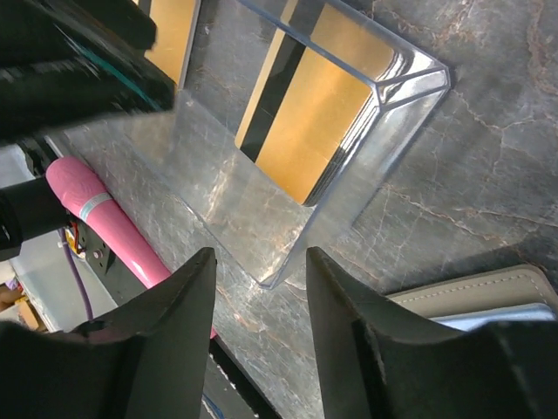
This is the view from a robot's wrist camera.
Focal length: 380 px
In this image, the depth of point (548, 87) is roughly 125 millimetres.
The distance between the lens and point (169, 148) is 275 millimetres.
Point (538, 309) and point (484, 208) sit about 41 millimetres from each other.
